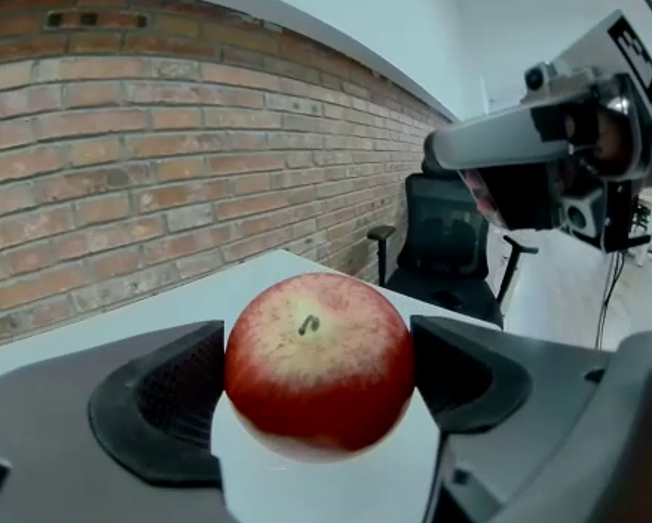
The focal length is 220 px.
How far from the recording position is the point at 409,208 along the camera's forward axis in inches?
47.19

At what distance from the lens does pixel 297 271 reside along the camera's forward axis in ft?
1.84

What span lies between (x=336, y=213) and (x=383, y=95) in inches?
26.78

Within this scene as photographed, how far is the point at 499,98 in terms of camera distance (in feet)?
8.22

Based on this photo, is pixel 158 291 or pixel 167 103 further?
pixel 158 291

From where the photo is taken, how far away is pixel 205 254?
0.51 m

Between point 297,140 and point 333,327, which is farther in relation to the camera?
point 297,140

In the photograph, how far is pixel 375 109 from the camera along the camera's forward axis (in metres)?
0.87

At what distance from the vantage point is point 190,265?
1.597 ft

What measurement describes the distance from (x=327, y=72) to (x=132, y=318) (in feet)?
2.97

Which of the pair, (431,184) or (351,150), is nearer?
(351,150)

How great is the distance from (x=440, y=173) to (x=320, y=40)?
935 mm

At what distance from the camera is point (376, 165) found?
0.99 meters

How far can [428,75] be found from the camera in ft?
3.16

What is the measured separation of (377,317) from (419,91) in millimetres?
1454

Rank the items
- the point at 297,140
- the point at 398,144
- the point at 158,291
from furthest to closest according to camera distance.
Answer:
the point at 398,144, the point at 297,140, the point at 158,291

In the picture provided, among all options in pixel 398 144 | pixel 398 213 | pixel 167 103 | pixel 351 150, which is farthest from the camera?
pixel 398 213

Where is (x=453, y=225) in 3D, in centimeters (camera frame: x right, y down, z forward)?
(67.9, -17.5, 108.7)

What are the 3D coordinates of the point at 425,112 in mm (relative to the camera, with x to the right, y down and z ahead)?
(767, -1098, 1366)

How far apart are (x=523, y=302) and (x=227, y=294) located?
2088 mm

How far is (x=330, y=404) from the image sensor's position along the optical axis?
6.4cm

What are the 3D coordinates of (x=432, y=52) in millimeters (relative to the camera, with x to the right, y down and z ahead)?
(697, -1279, 954)

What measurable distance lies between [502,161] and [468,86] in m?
2.99
